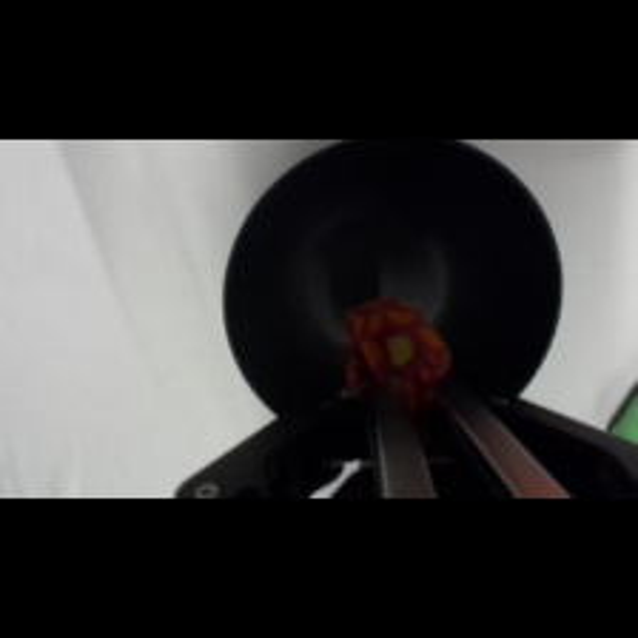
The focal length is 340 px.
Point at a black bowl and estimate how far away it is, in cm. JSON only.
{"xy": [286, 314], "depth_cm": 23.0}
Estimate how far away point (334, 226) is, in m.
0.223
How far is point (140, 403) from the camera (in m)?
0.273
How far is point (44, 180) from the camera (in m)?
0.228
